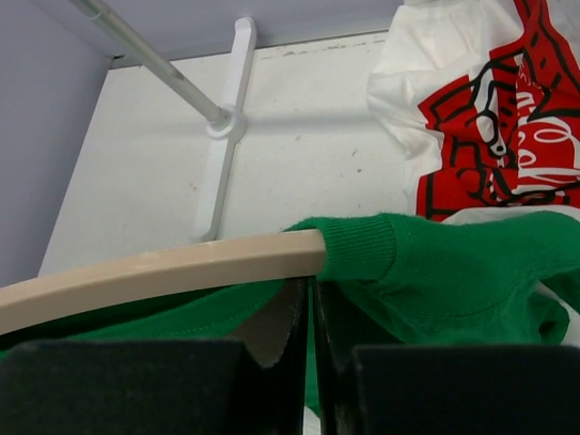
Question: depth from camera for the point at column 141, row 162
Report lengths in cm. Return JSON.
Answer: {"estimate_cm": 72.4}

Question: Give me the depth of the point at column 490, row 158. Report lengths in cm. Return JSON.
Answer: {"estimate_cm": 44.8}

Question: How far do you reckon the point at column 81, row 278 is from the point at column 141, row 162 (cm)? Return JSON.
Answer: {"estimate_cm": 64.1}

Question: Distance to the point at column 506, row 43 exceeds distance to the point at column 208, row 280 by how much (cm)? Return JSON.
Answer: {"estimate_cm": 30.6}

Question: Estimate the camera's range to the point at column 479, row 103. Report lengths in cm. Return JSON.
Answer: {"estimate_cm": 43.4}

Question: How much deeper does the point at column 273, row 191 sit in the image than the point at column 81, row 278 (cm)? Return JSON.
Answer: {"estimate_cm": 45.8}

